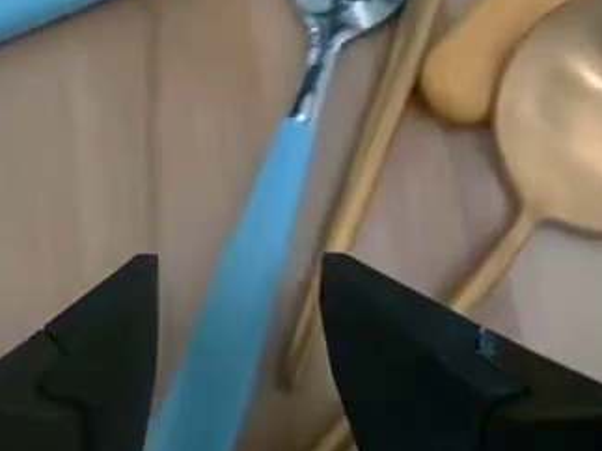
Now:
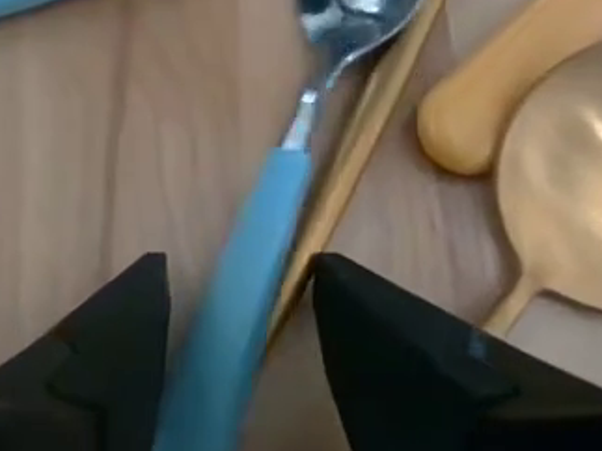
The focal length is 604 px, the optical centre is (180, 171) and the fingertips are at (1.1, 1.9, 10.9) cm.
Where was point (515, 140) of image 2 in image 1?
[509, 89]
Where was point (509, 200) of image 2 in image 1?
[508, 143]
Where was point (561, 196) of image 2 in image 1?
[555, 135]
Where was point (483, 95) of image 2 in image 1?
[480, 50]
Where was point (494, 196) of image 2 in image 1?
[495, 140]
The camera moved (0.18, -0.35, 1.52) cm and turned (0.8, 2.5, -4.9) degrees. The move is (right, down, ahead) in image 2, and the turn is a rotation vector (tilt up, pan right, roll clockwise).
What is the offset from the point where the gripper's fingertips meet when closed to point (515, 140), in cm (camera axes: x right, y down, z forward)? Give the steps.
Same point in image 1: (509, 89)
Lens distortion: small
Without the rotation = (509, 89) rotated by (-0.8, -2.5, 4.9) degrees = (480, 126)
Disparity in x = 480 - 515 = -35 px
Pixels from centre = 480 - 180 = 300 px
Depth = (focal length * move right - pixels from centre * move ahead) / disparity = (604 * 0.18 - 300 * 1.52) / (-35) = (108.72 - 456) / (-35) = -347.28 / (-35) = 9.9 cm
Right of the camera = (x - centre x) * depth / focal length = (515 - 180) * 9.9 / 604 = 5.5 cm
Down from the camera = (y - centre y) * depth / focal length = (140 - 171) * 9.9 / 604 = -0.5 cm
Offset = (right, down, depth) - fingertips = (5.5, -0.5, 9.9) - (1.1, 1.9, 10.9) = (4.4, -2.4, -1.0) cm
Between the fingers? no
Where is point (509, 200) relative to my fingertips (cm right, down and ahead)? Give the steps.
Same point in image 1: (508, 143)
Lens distortion: small
Without the rotation = (508, 143) rotated by (-0.8, -2.5, 4.9) degrees = (475, 178)
Disparity in x = 475 - 509 = -34 px
Pixels from centre = 475 - 180 = 295 px
Depth = (focal length * move right - pixels from centre * move ahead) / disparity = (604 * 0.18 - 295 * 1.52) / (-34) = (108.72 - 448.4) / (-34) = -339.68 / (-34) = 10.0 cm
Right of the camera = (x - centre x) * depth / focal length = (509 - 180) * 10.0 / 604 = 5.4 cm
Down from the camera = (y - centre y) * depth / focal length = (200 - 171) * 10.0 / 604 = 0.5 cm
Offset = (right, down, depth) - fingertips = (5.4, 0.5, 10.0) - (1.1, 1.9, 10.9) = (4.3, -1.4, -0.9) cm
Between the fingers? maybe
